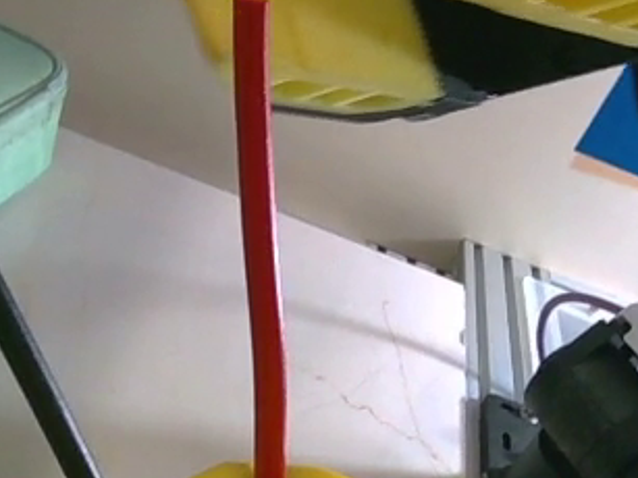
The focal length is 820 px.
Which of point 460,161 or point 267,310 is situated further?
point 460,161

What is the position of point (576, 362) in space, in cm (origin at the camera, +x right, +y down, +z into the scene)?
(14.3, 6.9, 46.9)

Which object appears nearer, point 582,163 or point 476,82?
point 476,82

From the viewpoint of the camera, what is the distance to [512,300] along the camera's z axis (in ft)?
2.452

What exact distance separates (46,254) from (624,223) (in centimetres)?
51.7

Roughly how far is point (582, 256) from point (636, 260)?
4.9 cm

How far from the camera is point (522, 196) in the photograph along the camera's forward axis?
772 mm

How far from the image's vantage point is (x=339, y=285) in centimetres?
67.3

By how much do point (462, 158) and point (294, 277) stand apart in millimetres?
210

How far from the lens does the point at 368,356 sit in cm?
61.6

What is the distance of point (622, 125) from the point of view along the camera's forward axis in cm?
72.1

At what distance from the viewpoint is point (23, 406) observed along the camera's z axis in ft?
1.533

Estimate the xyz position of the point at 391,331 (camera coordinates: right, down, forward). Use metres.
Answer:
(0.056, 0.072, 0.649)

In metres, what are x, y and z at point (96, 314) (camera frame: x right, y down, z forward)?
(-0.150, 0.051, 0.545)

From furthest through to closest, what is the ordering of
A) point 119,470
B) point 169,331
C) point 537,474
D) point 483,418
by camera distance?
point 483,418 → point 169,331 → point 537,474 → point 119,470

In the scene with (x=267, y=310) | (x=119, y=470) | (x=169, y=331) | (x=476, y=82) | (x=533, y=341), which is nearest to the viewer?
(x=267, y=310)

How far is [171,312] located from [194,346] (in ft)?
0.108

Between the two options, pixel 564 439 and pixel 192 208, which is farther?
pixel 192 208

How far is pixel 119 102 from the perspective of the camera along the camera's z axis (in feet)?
2.539

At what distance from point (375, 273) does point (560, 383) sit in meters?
0.255

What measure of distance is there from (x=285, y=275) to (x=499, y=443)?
20.4 centimetres

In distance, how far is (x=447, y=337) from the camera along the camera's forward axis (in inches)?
26.39

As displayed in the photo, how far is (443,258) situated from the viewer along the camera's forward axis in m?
0.816
